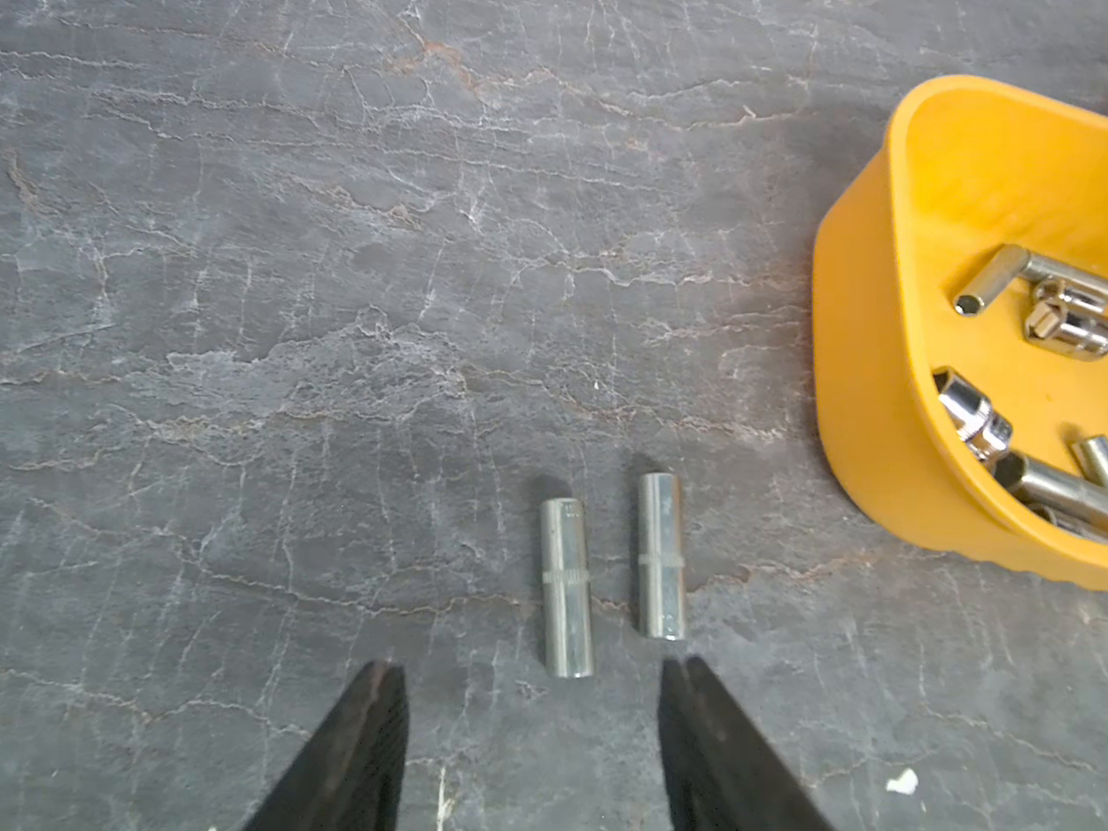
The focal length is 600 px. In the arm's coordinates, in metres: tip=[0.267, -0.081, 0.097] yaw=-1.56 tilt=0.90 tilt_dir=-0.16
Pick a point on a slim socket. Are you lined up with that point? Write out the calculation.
Slim socket: pixel (657, 486)
Spot straight below the gripper: (465, 656)
Offset right in the picture ≈ 0.061 m
Offset up in the picture ≈ 0.047 m
Picture right, in the arm's axes = (cos(yaw), sin(yaw)) = (cos(-1.56), sin(-1.56)) = (0.011, -1.000)
Picture up, in the arm's axes = (-sin(yaw), cos(yaw)) = (1.000, 0.011)
Move = offset right * picture right + offset up * picture up = 0.061 * (0.011, -1.000) + 0.047 * (1.000, 0.011) = (0.048, -0.060) m
Target = tip + move = (0.267, -0.081) + (0.048, -0.060) = (0.315, -0.141) m
Distance to move = sqrt(0.048^2 + (-0.060)^2) = 0.077 m
Lined up (within 0.02 m)? 0.077 >= 0.02, so no
